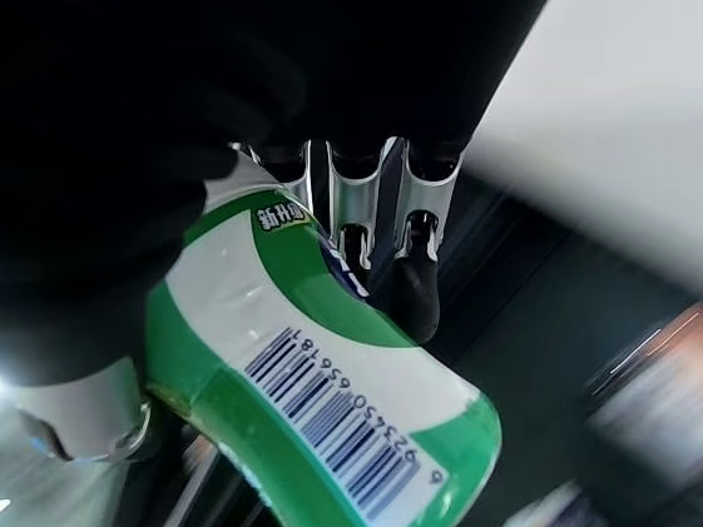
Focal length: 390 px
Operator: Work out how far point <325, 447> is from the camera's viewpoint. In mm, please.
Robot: 66 mm
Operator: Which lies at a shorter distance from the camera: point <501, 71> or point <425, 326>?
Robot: Point <501, 71>
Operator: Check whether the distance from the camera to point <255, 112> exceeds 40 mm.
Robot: Yes
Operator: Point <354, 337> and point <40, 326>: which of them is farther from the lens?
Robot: Point <354, 337>
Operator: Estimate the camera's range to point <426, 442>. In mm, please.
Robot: 68 mm
